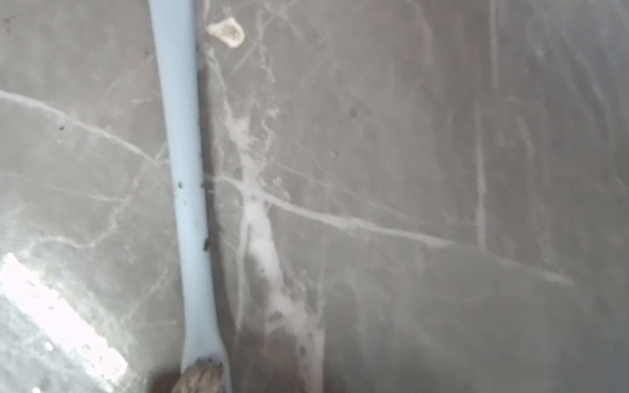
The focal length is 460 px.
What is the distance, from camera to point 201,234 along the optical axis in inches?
3.86

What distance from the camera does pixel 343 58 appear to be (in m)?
0.102

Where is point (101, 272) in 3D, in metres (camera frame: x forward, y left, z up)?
(0.095, 0.047, -0.015)

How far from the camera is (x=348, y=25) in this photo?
102mm

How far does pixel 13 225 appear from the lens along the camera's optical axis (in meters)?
0.092

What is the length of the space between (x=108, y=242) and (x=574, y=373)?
104 mm

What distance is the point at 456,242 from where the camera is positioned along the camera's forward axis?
10.7cm

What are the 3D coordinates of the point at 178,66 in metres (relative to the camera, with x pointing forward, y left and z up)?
(0.096, 0.030, 0.027)

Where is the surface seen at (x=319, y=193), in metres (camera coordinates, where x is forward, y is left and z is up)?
(0.102, 0.000, 0.001)

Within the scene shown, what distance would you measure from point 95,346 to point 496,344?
87mm

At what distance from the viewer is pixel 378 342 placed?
0.345ft

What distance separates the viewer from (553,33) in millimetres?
110

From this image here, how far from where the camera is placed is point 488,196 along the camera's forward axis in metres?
0.108

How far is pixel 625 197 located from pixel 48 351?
130 mm

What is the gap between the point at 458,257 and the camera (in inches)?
4.23

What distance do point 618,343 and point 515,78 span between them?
0.058 m

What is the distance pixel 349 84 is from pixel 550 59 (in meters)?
0.045

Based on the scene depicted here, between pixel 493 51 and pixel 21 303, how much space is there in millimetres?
116
